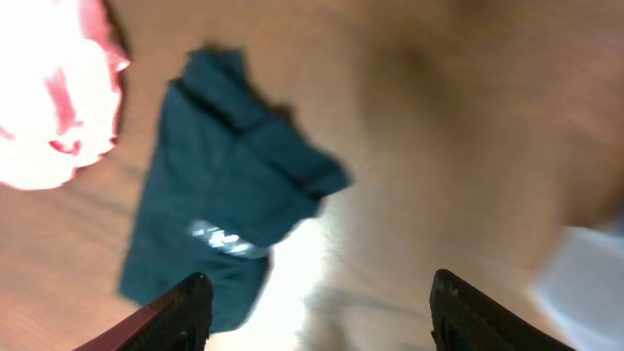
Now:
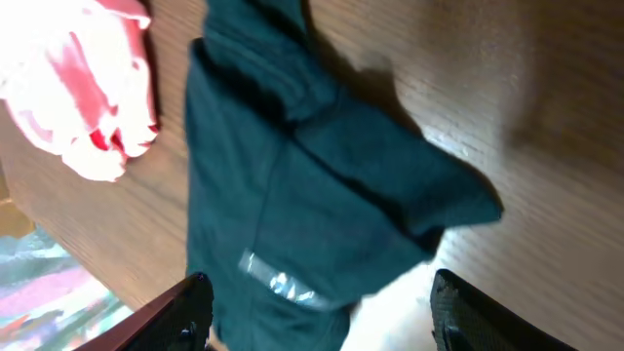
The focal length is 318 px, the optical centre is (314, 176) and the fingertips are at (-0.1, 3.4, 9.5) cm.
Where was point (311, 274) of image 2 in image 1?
[245, 228]
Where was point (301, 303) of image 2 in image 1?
[236, 254]
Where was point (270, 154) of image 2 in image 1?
[226, 145]
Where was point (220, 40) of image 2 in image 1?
[195, 79]
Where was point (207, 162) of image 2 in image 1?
[174, 155]
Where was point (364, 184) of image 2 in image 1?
[281, 166]
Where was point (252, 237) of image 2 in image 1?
[203, 206]
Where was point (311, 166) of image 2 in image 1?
[252, 153]
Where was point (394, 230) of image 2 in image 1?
[297, 192]
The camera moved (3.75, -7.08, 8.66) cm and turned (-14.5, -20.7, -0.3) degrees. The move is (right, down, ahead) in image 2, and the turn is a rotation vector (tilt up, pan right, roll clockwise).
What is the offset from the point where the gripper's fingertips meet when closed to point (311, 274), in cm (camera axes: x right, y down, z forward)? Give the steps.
In image 1: (245, 228)
Lens distortion: small
Corrected for the turn = (245, 228) rotated by (14.5, 20.7, 0.3) degrees = (362, 146)
Shift in y = 146 − 274 = -128 px
Pixels from centre = 146 − 176 = -30 px
Depth = (focal length × move down − pixels from centre × move ahead) / shift = (318 × (-7.08) − (-30) × 8.66) / (-128) = (-2251.44 − (-259.8)) / (-128) = -1991.64 / (-128) = 15.6 cm
Right of the camera = (x − centre x) × depth / focal length = (311 − 314) × 15.6 / 318 = -0.1 cm
Down from the camera = (y − centre y) × depth / focal length = (274 − 176) × 15.6 / 318 = 4.8 cm
Offset = (right, down, depth) − fingertips = (-0.1, 4.8, 15.6) − (-0.1, 3.4, 9.5) = (0.0, 1.4, 6.1) cm
Between the fingers? no
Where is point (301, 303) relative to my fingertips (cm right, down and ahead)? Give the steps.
In image 1: (236, 254)
Lens distortion: small
Corrected for the turn = (236, 254) rotated by (14.5, 20.7, 0.3) degrees = (354, 170)
Shift in y = 170 − 303 = -133 px
Pixels from centre = 170 − 176 = -6 px
Depth = (focal length × move down − pixels from centre × move ahead) / shift = (318 × (-7.08) − (-6) × 8.66) / (-133) = (-2251.44 − (-51.96)) / (-133) = -2199.48 / (-133) = 16.5 cm
Right of the camera = (x − centre x) × depth / focal length = (301 − 314) × 16.5 / 318 = -0.7 cm
Down from the camera = (y − centre y) × depth / focal length = (303 − 176) × 16.5 / 318 = 6.6 cm
Offset = (right, down, depth) − fingertips = (-0.7, 6.6, 16.5) − (-0.1, 3.4, 9.5) = (-0.6, 3.2, 7.0) cm
Between the fingers? no
